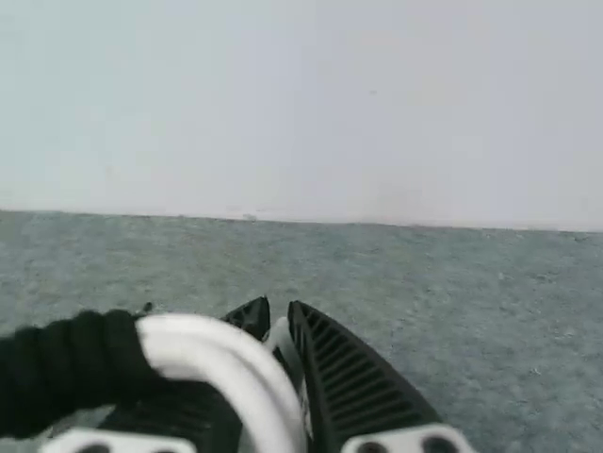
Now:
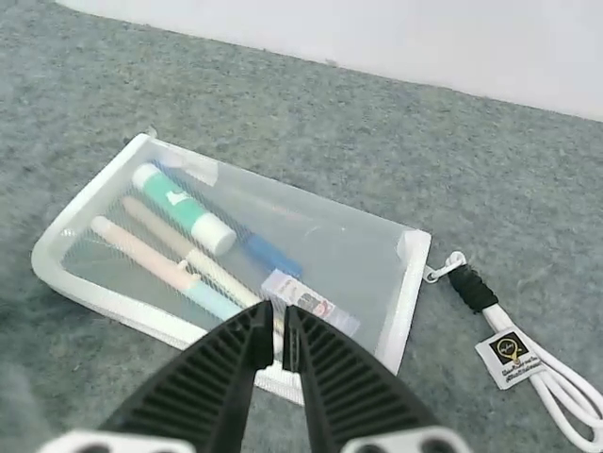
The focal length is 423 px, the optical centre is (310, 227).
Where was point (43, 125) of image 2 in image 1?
out of view
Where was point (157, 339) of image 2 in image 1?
out of view
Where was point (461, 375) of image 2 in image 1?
out of view
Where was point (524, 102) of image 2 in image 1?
[454, 223]
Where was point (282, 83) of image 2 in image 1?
[201, 251]
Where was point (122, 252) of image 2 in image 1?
out of view
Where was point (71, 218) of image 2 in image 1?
out of view
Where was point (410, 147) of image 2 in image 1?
[347, 300]
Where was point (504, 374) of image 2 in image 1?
out of view
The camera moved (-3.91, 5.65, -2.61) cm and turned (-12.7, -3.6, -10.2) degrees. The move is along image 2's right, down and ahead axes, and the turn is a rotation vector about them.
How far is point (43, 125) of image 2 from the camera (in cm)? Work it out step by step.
Match in image 1: out of view, so can't triangulate
Depth ≈ 31.7 cm
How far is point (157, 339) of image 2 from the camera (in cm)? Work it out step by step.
Match in image 1: out of view, so can't triangulate
Depth ≈ 23.7 cm
